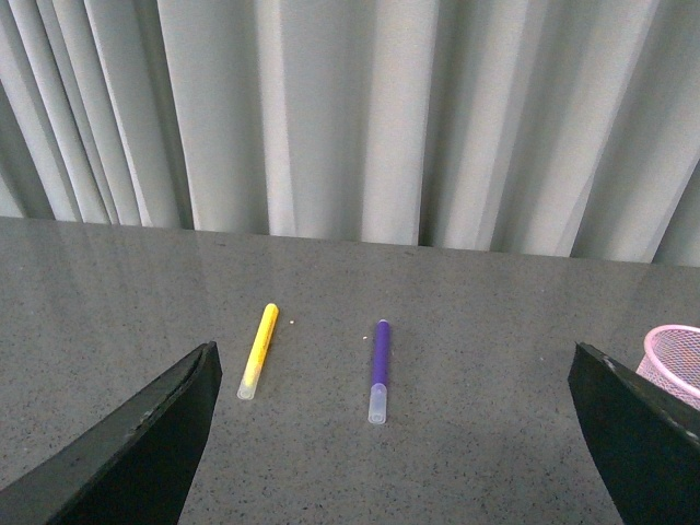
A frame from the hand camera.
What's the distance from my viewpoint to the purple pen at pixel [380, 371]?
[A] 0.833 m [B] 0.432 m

B

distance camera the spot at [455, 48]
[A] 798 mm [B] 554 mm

B

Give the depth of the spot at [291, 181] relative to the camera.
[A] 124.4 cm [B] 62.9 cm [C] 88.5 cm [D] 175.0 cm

B

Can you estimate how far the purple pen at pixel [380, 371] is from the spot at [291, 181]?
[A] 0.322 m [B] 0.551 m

A

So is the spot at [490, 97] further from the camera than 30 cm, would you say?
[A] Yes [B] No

A

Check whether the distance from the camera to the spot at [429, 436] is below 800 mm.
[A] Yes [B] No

A

